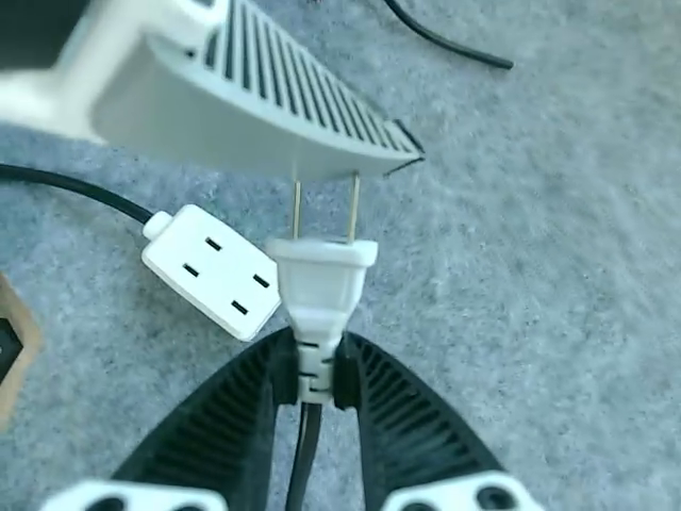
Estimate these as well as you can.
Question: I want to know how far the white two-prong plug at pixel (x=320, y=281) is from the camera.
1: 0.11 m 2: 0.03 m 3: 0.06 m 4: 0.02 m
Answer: 1

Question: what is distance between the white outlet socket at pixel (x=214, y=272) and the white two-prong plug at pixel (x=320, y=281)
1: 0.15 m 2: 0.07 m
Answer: 2

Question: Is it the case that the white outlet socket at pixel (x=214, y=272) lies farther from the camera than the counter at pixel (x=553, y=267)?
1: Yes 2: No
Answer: 2

